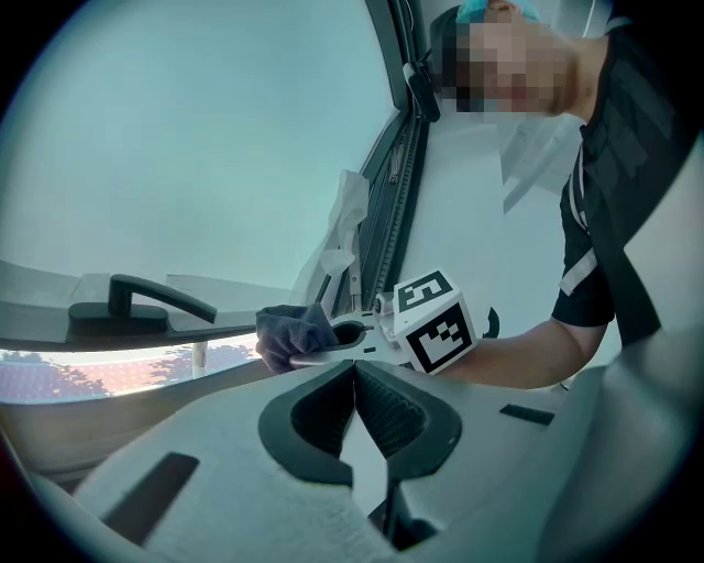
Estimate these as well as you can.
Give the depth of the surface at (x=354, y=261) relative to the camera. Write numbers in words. four hundred thirty-seven millimetres
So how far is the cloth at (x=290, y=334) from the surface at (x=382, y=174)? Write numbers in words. four hundred eighty-three millimetres
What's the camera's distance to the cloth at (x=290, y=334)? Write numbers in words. one hundred sixty-six millimetres
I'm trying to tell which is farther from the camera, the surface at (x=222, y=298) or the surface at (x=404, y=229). the surface at (x=404, y=229)
